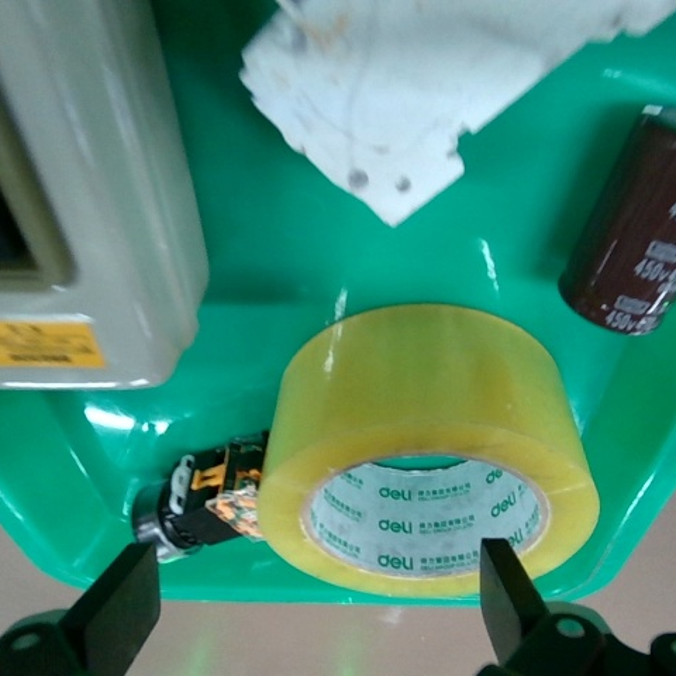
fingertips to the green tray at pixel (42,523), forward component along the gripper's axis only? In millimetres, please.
60

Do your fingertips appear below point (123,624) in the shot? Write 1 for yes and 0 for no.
0

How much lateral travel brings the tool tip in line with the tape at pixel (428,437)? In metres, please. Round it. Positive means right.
0.03

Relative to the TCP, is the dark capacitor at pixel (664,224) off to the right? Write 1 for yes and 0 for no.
1

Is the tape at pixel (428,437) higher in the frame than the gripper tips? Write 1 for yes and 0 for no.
1

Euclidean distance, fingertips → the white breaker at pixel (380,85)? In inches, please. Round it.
5

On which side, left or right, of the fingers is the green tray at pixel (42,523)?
left

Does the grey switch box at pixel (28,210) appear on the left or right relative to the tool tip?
left

